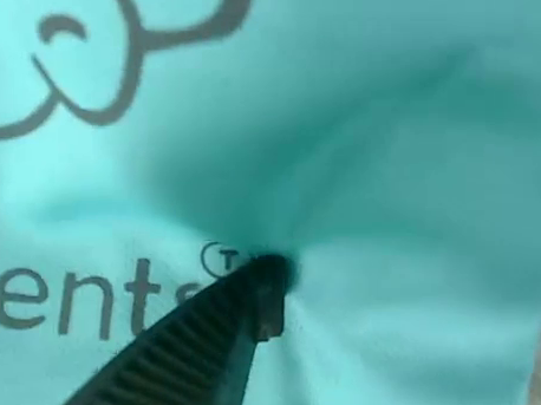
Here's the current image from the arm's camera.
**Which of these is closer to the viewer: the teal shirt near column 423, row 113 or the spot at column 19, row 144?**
The teal shirt near column 423, row 113.

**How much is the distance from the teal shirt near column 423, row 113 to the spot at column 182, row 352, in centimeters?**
6.9 centimeters.

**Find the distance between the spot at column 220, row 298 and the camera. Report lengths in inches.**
4.5 inches.

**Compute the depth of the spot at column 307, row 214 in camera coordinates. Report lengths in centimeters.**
13.1 centimeters.

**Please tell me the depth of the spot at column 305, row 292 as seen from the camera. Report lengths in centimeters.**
13.6 centimeters.

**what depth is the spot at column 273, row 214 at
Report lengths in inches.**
5.3 inches.

